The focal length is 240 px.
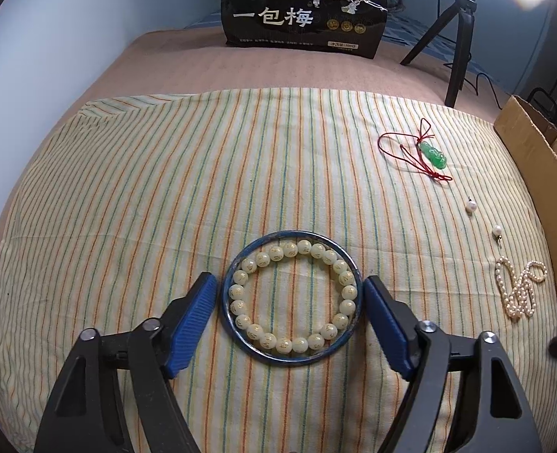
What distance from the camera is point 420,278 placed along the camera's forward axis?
11.6 cm

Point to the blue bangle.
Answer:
(291,362)

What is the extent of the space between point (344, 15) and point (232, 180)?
0.30 metres

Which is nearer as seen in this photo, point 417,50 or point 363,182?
point 363,182

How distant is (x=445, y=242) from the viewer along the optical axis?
0.416 feet

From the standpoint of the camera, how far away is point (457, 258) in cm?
12.1

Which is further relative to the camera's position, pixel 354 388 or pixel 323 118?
pixel 323 118

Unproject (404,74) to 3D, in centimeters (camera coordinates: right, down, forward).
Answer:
(18.4, -22.1, 26.0)

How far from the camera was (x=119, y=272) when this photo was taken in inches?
4.47

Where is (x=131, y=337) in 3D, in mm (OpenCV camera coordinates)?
(-51, 39, 65)

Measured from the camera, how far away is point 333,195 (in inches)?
5.59

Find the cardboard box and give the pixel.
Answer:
(549, 165)

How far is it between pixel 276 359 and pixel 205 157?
13.2 cm

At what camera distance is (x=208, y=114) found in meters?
0.18

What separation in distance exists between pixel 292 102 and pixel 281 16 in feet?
0.61

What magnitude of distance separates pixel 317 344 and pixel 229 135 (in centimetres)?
14.9

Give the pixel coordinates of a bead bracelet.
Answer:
[346, 279]

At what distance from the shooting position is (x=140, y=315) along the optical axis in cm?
10.4

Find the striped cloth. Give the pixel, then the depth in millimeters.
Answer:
(132, 188), 140 millimeters

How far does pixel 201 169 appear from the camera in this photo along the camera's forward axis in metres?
0.15
